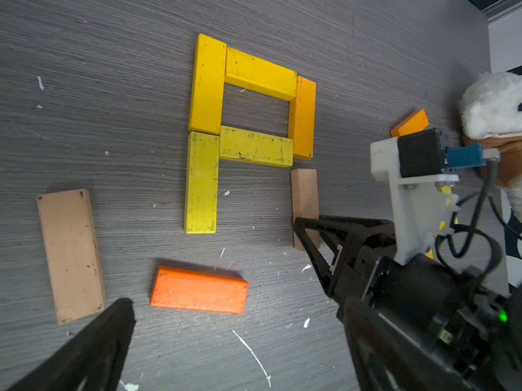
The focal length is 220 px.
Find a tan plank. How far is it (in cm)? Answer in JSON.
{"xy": [65, 210], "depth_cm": 16.0}
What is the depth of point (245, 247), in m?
0.23
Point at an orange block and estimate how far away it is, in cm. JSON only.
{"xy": [185, 289], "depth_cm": 19.2}
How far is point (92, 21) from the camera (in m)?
0.19
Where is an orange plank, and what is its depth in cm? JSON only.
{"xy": [302, 103], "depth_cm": 26.2}
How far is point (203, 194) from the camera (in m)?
0.20
